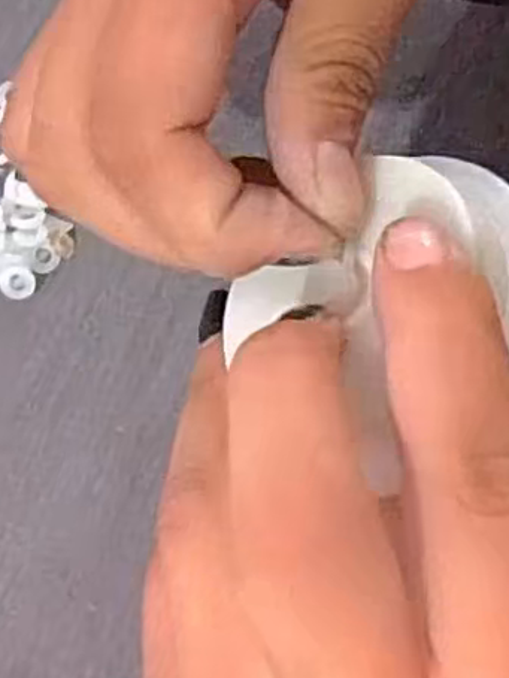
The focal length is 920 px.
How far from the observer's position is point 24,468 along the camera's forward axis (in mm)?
222

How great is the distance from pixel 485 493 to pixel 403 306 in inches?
1.02

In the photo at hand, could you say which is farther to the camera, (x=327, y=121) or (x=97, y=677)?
(x=97, y=677)

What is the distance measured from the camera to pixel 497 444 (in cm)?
12.2

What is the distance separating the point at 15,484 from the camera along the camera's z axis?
0.220 meters

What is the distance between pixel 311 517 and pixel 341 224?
0.050 metres

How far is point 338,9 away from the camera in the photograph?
0.470ft

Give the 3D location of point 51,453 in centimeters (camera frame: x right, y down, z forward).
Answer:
(-4.9, 2.7, 22.4)

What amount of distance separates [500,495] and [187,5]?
0.079m

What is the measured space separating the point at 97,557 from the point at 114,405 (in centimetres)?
3.6

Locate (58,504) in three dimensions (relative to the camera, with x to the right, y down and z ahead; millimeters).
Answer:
(-46, 39, 219)

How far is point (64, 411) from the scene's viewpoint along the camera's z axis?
227 millimetres

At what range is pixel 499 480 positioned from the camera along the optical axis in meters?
0.121

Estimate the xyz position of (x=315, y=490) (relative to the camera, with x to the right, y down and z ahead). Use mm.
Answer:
(7, 18, 114)

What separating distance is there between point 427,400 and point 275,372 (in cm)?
2.0

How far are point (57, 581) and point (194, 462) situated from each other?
0.078 meters

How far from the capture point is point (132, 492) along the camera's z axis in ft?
0.724

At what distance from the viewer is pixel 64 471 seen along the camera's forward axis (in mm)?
222

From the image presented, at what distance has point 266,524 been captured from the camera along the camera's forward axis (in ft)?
0.377

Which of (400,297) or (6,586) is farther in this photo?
(6,586)
